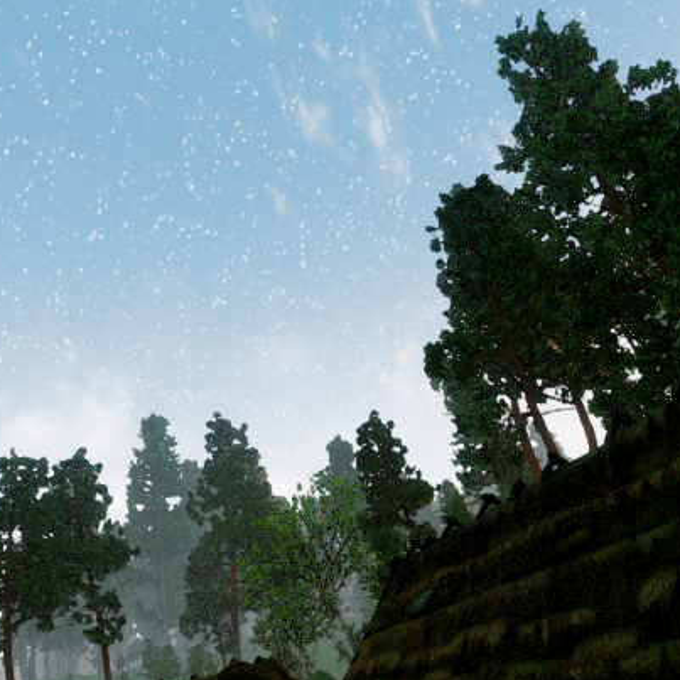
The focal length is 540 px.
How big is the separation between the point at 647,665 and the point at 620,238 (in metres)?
45.2

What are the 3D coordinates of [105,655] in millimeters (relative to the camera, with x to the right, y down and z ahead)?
(-26566, 36076, 58934)

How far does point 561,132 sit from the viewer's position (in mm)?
49569

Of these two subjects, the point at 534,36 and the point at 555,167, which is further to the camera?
the point at 534,36

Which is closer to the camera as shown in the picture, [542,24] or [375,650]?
[375,650]

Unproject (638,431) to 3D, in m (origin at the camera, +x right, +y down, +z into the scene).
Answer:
(4.60, 1.42, 7.85)

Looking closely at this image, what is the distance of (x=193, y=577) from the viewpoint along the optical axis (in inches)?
2898

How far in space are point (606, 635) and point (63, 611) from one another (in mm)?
70486

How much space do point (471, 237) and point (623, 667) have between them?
4136 centimetres

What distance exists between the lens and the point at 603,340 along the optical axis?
3366 centimetres

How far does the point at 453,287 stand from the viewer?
63535 mm

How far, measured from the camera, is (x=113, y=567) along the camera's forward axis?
61.8 meters

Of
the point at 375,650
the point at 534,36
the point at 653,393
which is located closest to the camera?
the point at 375,650

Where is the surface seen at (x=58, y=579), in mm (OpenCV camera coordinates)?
(-30593, 26457, 58178)

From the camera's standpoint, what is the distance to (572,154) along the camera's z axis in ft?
154

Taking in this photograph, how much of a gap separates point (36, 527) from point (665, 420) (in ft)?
224

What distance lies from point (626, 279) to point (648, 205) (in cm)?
446

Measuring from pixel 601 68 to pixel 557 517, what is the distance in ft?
207

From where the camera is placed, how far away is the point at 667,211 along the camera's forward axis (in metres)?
31.7

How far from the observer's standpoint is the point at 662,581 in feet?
17.4

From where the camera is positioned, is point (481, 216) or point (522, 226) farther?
point (522, 226)

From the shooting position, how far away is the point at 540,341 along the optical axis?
43630mm

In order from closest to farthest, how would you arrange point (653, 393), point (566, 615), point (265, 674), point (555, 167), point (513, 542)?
point (566, 615) → point (513, 542) → point (265, 674) → point (653, 393) → point (555, 167)
